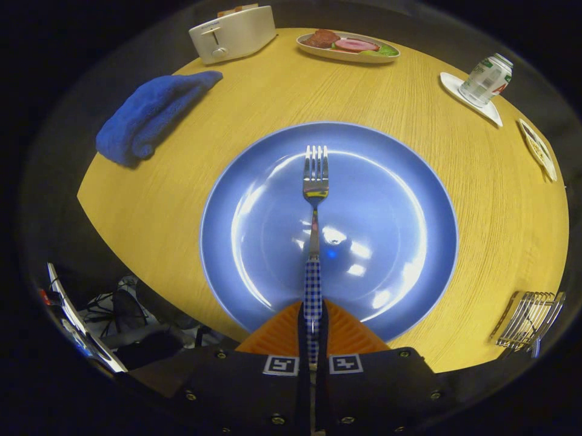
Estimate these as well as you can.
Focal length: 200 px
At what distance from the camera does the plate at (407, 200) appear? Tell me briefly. From the lens, the plate at (407, 200) is about 15.0 cm away.
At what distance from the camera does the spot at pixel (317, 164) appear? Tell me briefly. From the lens, the spot at pixel (317, 164) is about 16.2 cm away.
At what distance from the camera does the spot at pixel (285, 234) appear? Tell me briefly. From the lens, the spot at pixel (285, 234) is about 15.6 cm away.
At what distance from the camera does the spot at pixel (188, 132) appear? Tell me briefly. From the lens, the spot at pixel (188, 132) is about 20.7 cm away.
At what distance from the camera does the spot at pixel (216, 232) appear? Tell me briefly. From the lens, the spot at pixel (216, 232) is about 14.5 cm away.
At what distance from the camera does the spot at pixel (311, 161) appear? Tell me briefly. From the lens, the spot at pixel (311, 161) is about 16.3 cm away.
